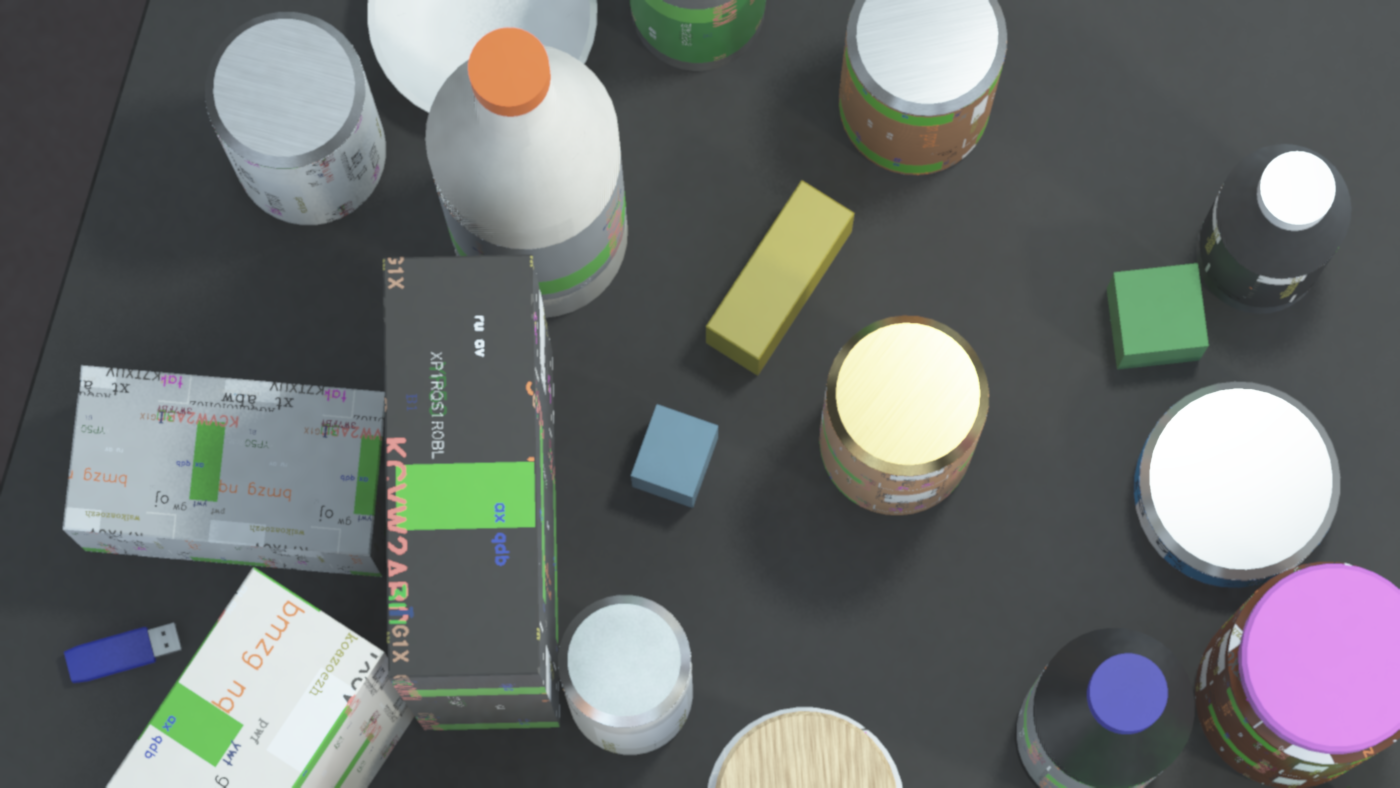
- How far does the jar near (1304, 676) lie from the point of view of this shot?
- Approximately 175cm.
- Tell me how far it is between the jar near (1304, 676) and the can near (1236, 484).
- That's roughly 15cm.
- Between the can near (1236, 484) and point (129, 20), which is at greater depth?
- Point (129, 20) is farther.
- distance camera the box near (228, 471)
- Its depth is about 185cm.
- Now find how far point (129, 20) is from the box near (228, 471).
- Somewhere around 108cm.
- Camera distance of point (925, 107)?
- Roughly 182cm from the viewpoint.
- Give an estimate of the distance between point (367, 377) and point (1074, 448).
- The distance is about 31cm.
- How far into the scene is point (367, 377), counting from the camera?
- Somewhere near 192cm.
